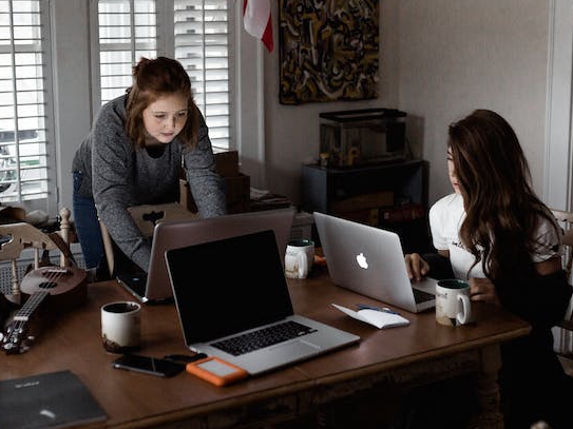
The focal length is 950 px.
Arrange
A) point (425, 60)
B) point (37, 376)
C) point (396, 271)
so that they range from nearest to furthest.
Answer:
point (37, 376) → point (396, 271) → point (425, 60)

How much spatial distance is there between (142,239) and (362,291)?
2.30 ft

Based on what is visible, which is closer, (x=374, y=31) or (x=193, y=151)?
(x=193, y=151)

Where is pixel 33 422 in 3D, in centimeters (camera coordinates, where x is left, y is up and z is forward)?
(51, -41, 192)

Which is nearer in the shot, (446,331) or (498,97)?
(446,331)

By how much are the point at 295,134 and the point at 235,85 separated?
0.43m

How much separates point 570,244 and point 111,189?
1.52m

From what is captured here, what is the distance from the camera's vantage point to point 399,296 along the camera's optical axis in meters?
2.63

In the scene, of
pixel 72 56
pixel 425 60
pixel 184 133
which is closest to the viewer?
pixel 184 133

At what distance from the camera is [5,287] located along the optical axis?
405 centimetres

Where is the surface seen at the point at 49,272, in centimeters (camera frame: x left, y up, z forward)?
(69, -17, 277)

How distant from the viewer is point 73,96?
431 centimetres

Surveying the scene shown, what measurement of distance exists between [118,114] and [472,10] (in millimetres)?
2265

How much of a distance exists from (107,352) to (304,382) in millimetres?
510

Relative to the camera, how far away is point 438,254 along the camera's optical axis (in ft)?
9.89

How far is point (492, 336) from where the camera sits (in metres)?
2.43

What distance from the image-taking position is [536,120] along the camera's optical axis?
441 cm

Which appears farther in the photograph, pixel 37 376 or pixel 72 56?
pixel 72 56

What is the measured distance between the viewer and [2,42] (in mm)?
4134

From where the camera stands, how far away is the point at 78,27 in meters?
4.26

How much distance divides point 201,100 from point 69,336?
2.41 m

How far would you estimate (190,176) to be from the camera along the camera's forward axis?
3260mm

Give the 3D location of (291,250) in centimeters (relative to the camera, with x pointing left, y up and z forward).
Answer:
(-2, -11, 296)
